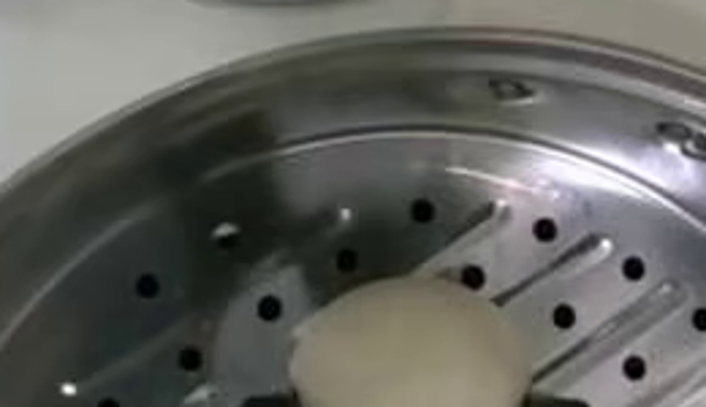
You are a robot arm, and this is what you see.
### Note to self: check how much farther point column 218, row 17 is from the camera than point column 487, row 381.
About 16.9 cm

### Tell me which of the baozi at column 408, row 400 and point column 642, row 99 is more distant from the lens.
The baozi at column 408, row 400

### which is nearer, point column 327, row 250 or point column 180, row 115
Point column 180, row 115

### Report the point-to-point distance between point column 628, row 259 and the baozi at column 408, row 400.
About 7.8 cm

